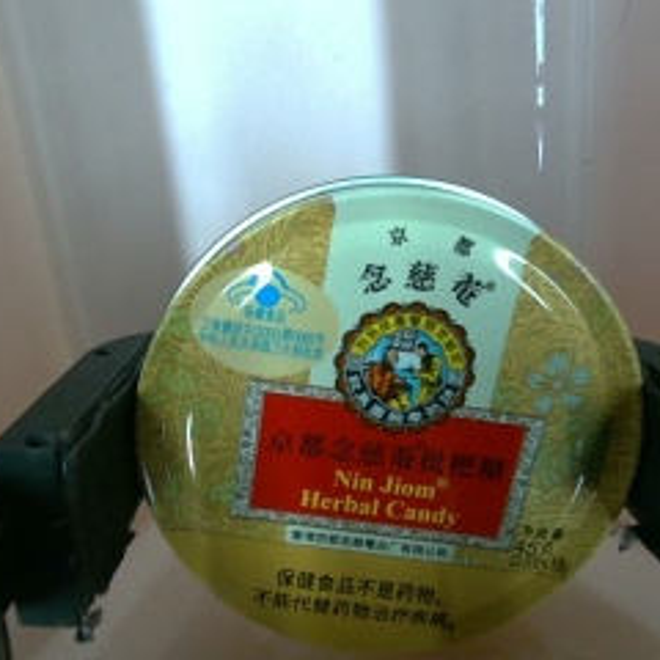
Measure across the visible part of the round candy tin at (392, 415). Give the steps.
Physical span ≈ 6.0 cm
Endpoints: (138, 415), (639, 415)
Span in the image = 639 − 138 = 501 px
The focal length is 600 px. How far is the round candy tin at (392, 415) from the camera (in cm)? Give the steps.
Depth = focal length × physical span ÷ span in the image = 600 × 6.0 ÷ 501 = 7.2 cm
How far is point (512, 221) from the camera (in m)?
0.067
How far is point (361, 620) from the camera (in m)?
0.076
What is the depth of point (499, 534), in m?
0.074
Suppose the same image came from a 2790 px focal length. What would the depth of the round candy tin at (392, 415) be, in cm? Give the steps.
Depth = focal length × physical span ÷ span in the image = 2790 × 6.0 ÷ 501 = 33.4 cm
